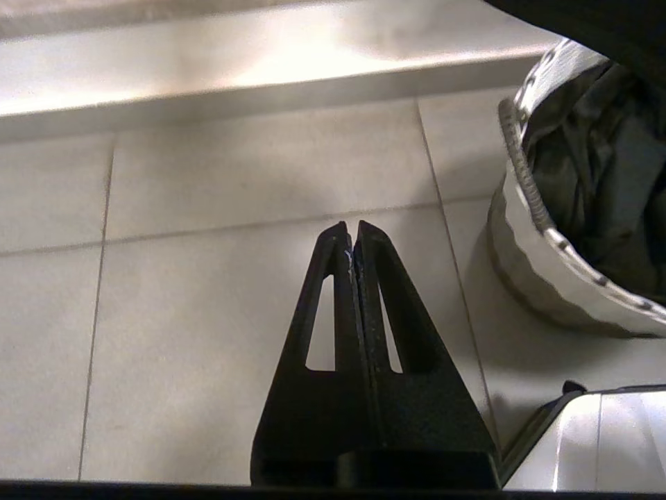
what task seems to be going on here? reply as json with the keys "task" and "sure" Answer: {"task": "possibly handling laundry, with the gripper closed and empty over the floor", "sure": false}
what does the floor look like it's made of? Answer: pale tiles
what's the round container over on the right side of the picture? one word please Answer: basket
I need the actual distance from the surface at (227,296) to the laundry basket at pixel (560,242), not the on-screen one. Answer: approximately 49.0 cm
Depth estimate for the laundry basket at pixel (560,242), please. Answer: approximately 41.4 cm
